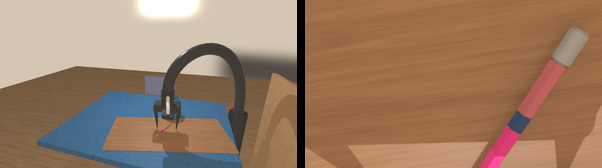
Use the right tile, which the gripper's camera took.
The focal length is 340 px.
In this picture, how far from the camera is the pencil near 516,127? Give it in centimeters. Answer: 13.1 cm.
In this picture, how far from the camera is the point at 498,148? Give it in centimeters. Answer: 13.5 cm.
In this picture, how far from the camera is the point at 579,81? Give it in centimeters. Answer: 13.2 cm.
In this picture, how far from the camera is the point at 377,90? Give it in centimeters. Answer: 12.9 cm.
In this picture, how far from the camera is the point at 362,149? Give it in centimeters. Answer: 13.9 cm.
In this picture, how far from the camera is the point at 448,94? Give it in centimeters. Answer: 13.2 cm.
